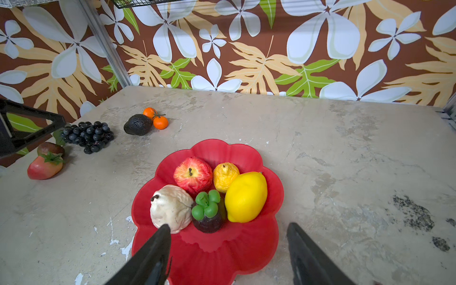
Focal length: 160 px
Prompt: Of the gripper's right or left sides in the wrist camera view, which one has the red apple at [193, 174]?
Response: Left.

Prompt: From the camera's perspective, should a hand pushing the red apple at [193, 174] sideways toward the gripper start on its right or left side?
Response: Left.

